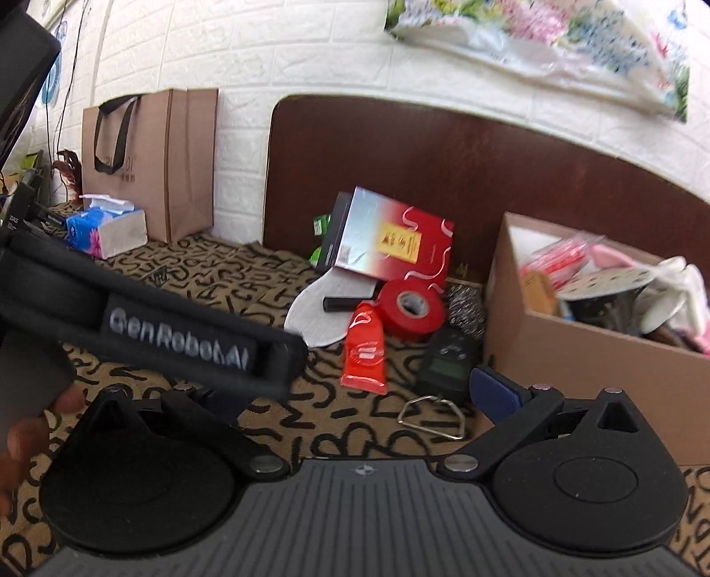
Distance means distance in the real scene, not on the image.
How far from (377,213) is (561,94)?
0.312 meters

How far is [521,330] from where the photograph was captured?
0.563 ft

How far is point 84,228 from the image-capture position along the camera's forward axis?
1.237 ft

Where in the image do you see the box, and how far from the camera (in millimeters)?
(577,355), 164 millimeters

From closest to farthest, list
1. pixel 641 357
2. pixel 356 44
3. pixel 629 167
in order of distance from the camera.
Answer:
pixel 641 357 → pixel 629 167 → pixel 356 44

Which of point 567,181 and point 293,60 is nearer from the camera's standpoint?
point 567,181

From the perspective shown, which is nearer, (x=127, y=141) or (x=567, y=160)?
(x=567, y=160)

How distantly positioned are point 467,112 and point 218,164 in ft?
1.391

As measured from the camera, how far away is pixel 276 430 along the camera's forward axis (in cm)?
20.7

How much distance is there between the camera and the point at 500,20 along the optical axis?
0.302 m

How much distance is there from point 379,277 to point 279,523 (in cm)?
33.7

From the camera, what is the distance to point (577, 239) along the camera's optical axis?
29.8 centimetres

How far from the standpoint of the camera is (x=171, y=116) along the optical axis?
394 mm

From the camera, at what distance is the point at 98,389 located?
0.198 metres

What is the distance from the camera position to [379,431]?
0.220 m

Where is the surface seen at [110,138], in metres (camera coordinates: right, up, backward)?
(-0.465, 0.275, -0.424)

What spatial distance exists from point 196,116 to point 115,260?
26.4 cm

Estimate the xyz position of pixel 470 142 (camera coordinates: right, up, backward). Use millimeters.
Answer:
(136, 188, -382)

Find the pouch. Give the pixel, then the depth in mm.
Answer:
[365, 351], 289 mm
